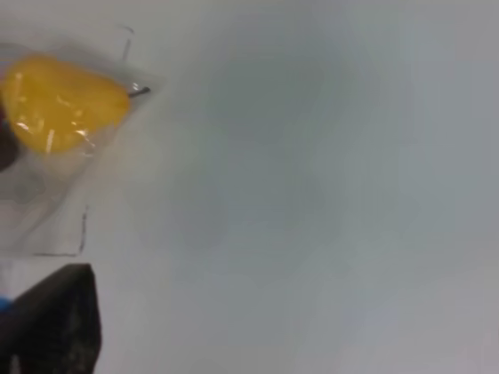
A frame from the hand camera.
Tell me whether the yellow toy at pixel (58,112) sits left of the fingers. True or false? true
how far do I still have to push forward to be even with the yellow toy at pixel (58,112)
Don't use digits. thirty-one centimetres
